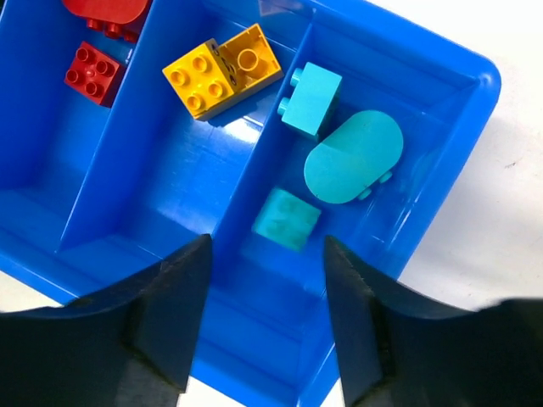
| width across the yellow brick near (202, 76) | 36 mm. |
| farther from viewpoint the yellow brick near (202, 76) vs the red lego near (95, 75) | The red lego. |
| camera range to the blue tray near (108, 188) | 216 mm. |
